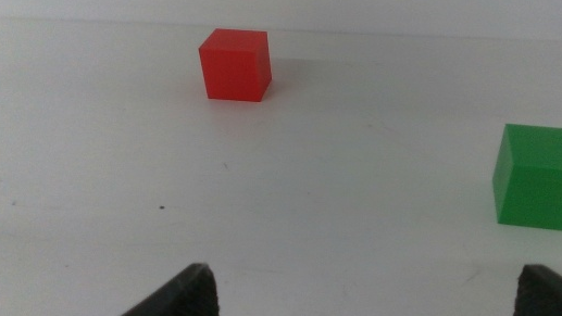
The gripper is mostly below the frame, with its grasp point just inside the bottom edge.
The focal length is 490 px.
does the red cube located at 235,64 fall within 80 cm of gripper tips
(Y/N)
Y
